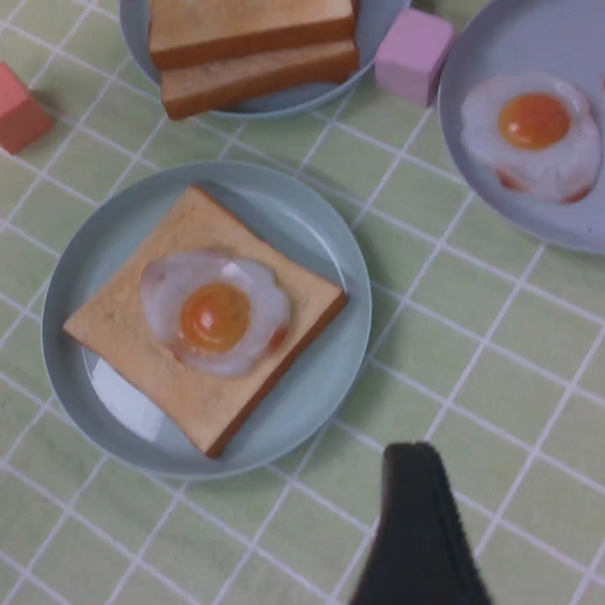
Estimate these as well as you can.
If the centre marker had to be moved to sit on the toast slice near <208, 402>, should the marker go left or right? Left.
Which half of the photo should I crop off to keep the top slice near <205, 30>, left or right? Right.
Picture a shutter sliding down over the image from the top. Which gets covered first: the toast slice near <208, 402> or the top slice near <205, 30>? The top slice.
Sharing only one half of the picture, right or left, which half would mostly leave out the toast slice near <208, 402>? Right.
Would the top slice near <205, 30> be in the half of this photo touching the neighbouring image if the neighbour went on the left? Yes.
